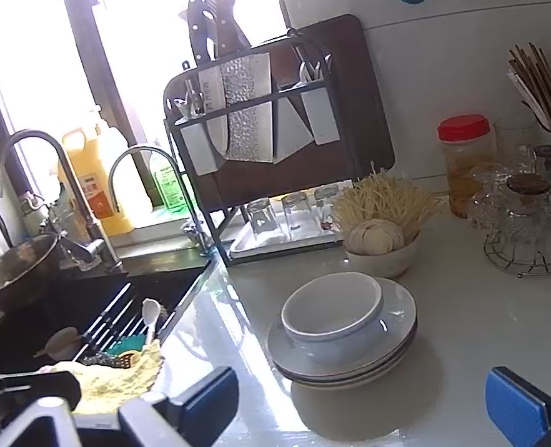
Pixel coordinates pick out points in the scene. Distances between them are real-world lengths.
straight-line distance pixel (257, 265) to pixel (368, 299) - 36 centimetres
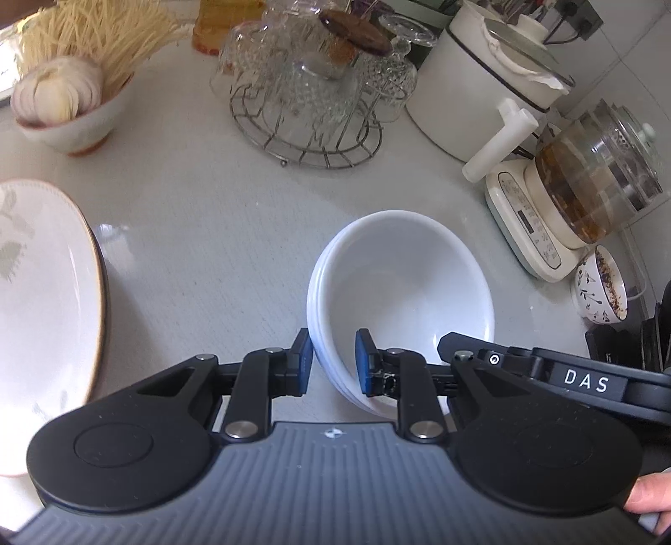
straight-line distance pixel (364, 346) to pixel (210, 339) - 12 centimetres
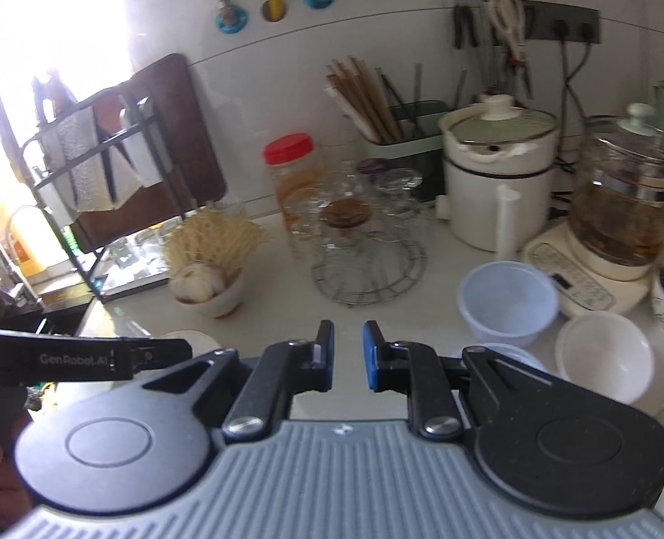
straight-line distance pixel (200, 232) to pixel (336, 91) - 30 centimetres
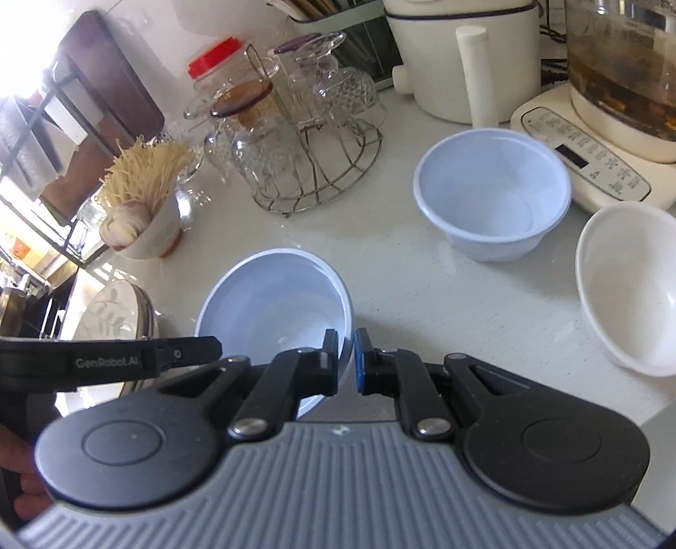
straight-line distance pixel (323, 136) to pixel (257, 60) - 13 centimetres
